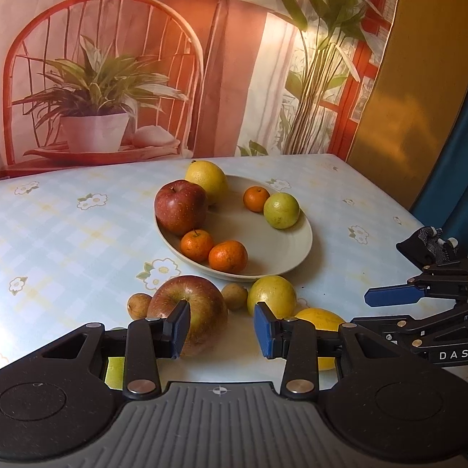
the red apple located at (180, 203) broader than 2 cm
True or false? true
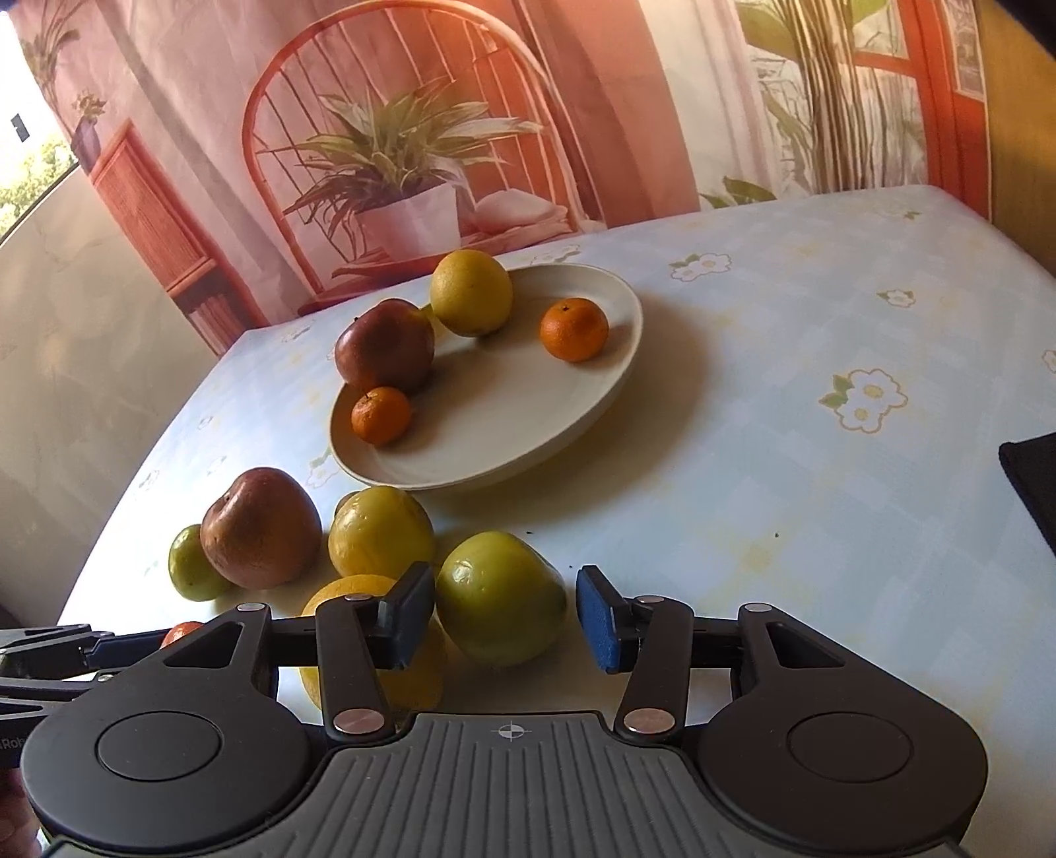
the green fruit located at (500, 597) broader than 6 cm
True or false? false
